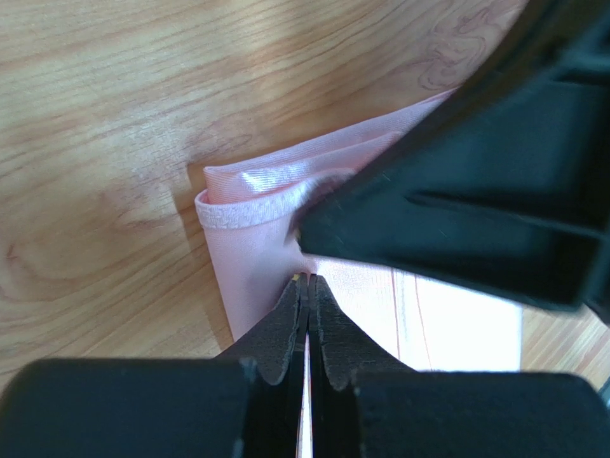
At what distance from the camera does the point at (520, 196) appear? I'd estimate 10.7 centimeters.
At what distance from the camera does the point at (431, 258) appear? I'd estimate 11.9 centimeters.
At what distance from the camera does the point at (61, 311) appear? I'd estimate 11.4 centimeters.
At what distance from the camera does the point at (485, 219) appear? I'd estimate 11.1 centimeters.
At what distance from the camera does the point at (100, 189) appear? I'd estimate 11.2 centimeters.
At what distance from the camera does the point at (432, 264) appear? I'd estimate 11.9 centimeters.
